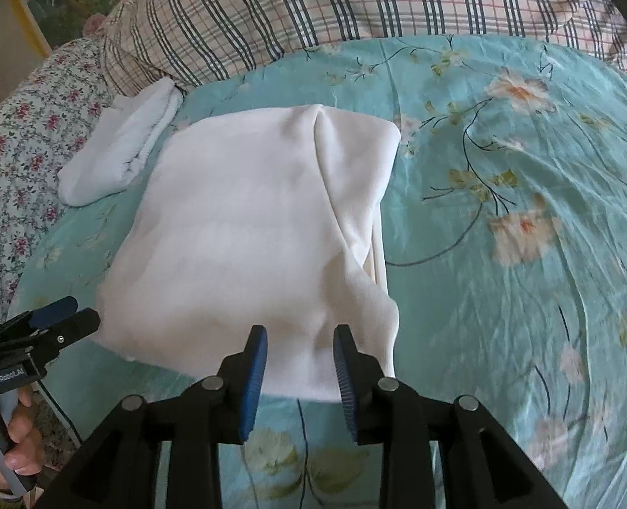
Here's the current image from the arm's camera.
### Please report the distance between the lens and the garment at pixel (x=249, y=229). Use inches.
7.3

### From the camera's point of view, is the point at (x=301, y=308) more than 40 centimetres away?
No.

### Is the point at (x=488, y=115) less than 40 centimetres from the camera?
Yes.

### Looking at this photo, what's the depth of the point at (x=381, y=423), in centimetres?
6.5

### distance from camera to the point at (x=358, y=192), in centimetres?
19.8

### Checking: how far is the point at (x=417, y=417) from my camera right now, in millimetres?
61

